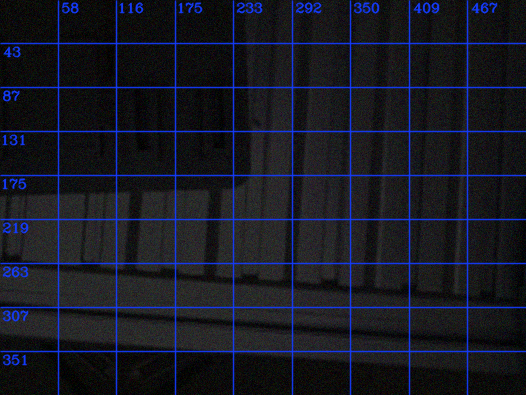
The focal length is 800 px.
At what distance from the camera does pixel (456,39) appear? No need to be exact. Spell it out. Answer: forty-one centimetres
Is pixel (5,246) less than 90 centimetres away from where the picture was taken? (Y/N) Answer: Y
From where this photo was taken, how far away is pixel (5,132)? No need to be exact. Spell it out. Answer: thirty-eight centimetres
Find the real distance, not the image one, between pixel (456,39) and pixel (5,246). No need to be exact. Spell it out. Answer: twenty-five centimetres
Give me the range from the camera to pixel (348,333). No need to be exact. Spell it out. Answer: forty-two centimetres
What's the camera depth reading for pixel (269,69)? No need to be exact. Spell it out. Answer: forty centimetres
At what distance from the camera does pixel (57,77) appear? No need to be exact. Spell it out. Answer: thirty-eight centimetres
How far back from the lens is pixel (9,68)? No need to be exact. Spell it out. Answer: thirty-eight centimetres
